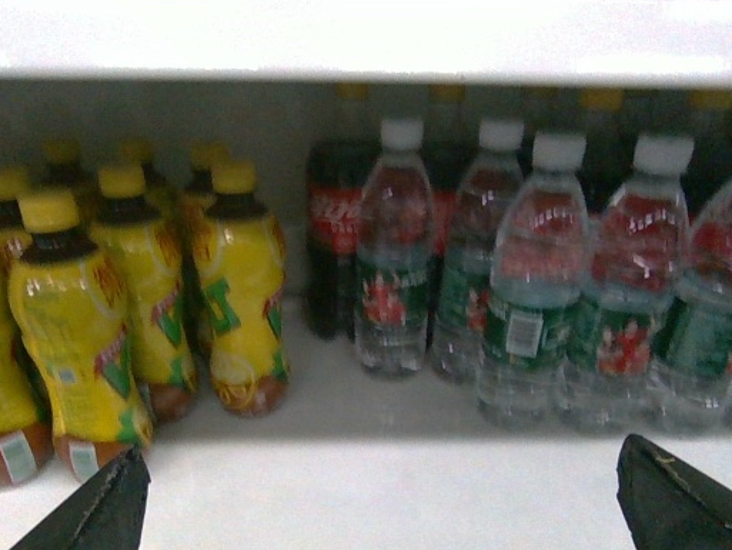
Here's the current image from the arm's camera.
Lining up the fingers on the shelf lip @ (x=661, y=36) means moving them 4 inches right and 2 inches up.
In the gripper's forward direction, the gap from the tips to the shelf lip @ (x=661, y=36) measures 6 inches.
